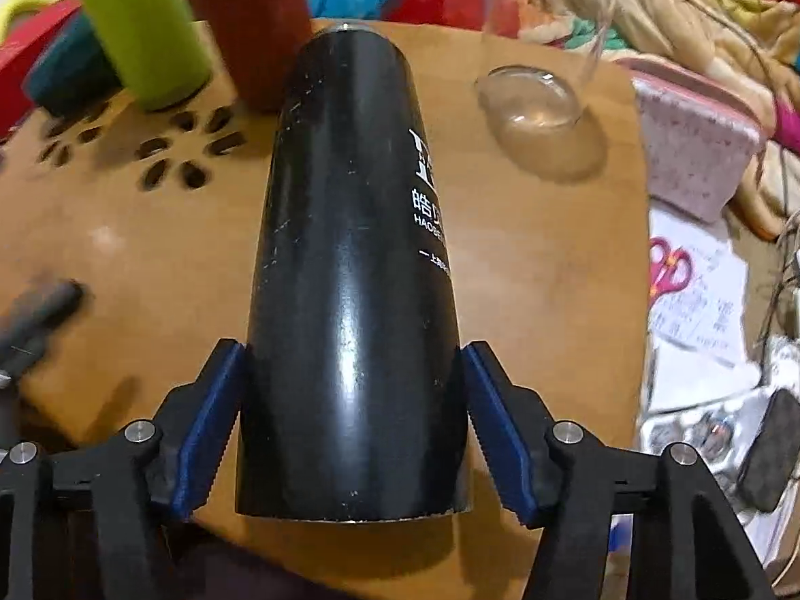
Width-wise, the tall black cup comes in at 57 millimetres.
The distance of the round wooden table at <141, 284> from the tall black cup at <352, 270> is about 140 millimetres.
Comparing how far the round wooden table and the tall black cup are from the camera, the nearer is the tall black cup.
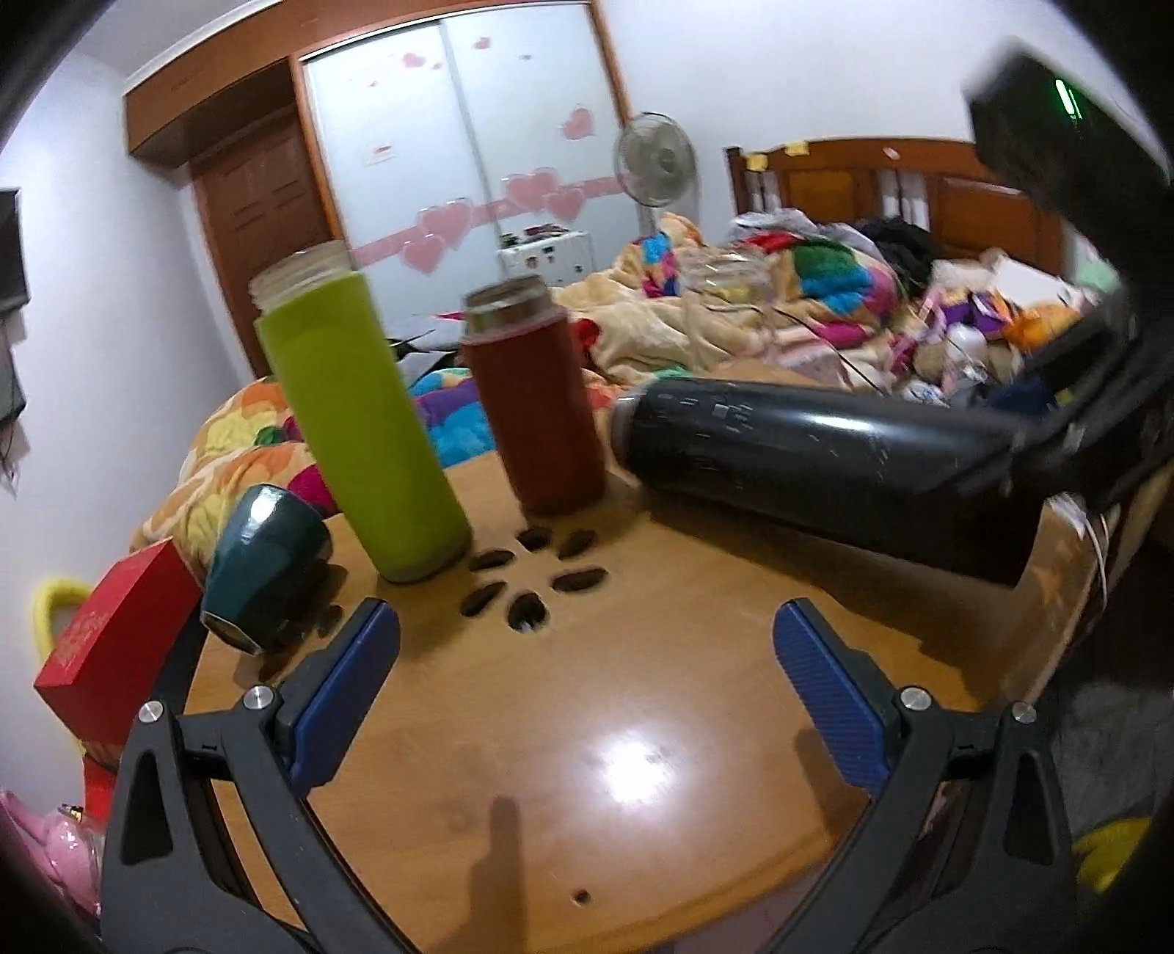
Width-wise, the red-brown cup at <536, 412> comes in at 54 millimetres.
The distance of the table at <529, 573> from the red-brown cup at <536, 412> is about 82 millimetres.
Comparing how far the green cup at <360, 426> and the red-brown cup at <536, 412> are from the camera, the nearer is the green cup.
